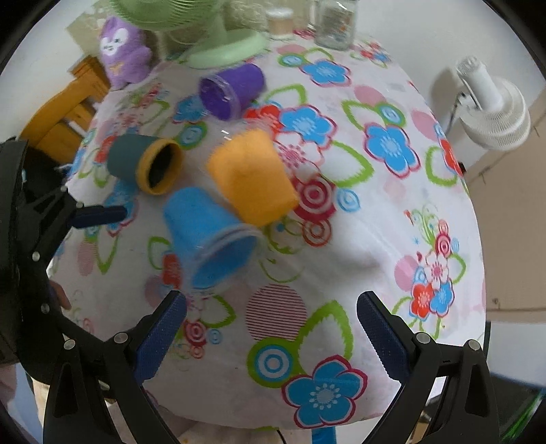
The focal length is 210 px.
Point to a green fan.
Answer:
(218, 44)

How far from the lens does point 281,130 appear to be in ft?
0.778

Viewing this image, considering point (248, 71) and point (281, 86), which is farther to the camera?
point (281, 86)

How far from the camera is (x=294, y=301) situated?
19.0 cm

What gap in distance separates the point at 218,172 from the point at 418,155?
0.814 ft

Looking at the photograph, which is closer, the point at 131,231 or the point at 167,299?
the point at 167,299

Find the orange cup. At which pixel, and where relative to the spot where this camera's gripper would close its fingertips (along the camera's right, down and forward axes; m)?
[253, 177], offset (-0.016, -0.081, 0.034)

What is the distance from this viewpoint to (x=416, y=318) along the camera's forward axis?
0.169 meters

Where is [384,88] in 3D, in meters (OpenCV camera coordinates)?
(0.185, -0.238, 0.247)

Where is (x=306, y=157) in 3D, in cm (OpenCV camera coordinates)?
(4.0, -8.6, 22.4)

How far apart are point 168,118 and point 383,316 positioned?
36.0 centimetres

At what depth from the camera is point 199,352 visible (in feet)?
0.607

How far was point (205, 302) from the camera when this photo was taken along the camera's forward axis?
197 millimetres

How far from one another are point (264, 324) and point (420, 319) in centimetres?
16.6

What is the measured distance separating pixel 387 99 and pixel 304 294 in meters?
0.307

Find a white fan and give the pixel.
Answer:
(491,113)

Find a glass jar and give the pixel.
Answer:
(333, 24)

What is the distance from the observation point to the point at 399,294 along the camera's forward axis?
179mm

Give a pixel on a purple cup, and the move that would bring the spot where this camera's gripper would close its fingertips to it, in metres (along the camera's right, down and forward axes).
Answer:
[231, 92], offset (-0.045, -0.193, 0.062)

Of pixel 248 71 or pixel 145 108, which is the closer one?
pixel 248 71

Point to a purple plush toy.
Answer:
(123, 47)

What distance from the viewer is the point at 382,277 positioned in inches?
7.29

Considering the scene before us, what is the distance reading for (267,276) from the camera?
198mm
